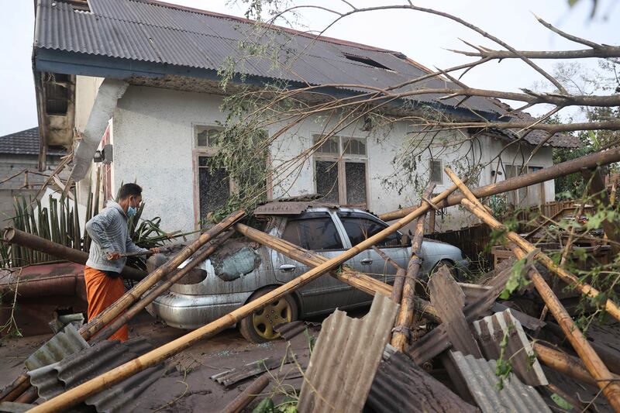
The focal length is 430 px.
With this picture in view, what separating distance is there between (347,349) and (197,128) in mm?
6346

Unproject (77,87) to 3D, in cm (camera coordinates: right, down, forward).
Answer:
(-567, -289, 1049)

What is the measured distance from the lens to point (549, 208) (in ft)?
37.9

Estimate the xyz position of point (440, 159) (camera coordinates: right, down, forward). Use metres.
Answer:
(3.31, -1.20, 10.91)

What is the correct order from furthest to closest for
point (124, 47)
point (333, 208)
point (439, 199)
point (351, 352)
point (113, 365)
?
point (124, 47), point (333, 208), point (439, 199), point (113, 365), point (351, 352)

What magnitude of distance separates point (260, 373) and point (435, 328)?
1.54 meters

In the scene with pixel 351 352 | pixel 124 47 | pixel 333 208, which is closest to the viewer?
pixel 351 352

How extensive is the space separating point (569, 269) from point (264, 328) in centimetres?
382

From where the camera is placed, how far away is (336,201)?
9883 mm

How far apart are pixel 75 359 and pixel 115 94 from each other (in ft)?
17.4

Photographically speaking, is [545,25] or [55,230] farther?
[55,230]

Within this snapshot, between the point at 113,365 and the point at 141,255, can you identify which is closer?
the point at 113,365

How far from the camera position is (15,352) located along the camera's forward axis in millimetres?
5328

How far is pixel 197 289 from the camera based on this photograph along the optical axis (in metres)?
4.94

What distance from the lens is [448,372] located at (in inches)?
127

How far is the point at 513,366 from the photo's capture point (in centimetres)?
315

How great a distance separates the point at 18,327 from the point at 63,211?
1.64 m

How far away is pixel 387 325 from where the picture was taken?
270cm

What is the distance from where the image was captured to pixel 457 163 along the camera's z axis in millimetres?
6605

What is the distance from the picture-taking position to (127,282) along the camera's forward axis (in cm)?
621

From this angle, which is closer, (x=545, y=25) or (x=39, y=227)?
(x=545, y=25)

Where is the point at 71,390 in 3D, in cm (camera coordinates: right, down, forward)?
(-143, 110, 258)

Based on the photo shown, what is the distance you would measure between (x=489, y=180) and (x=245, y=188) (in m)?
8.76
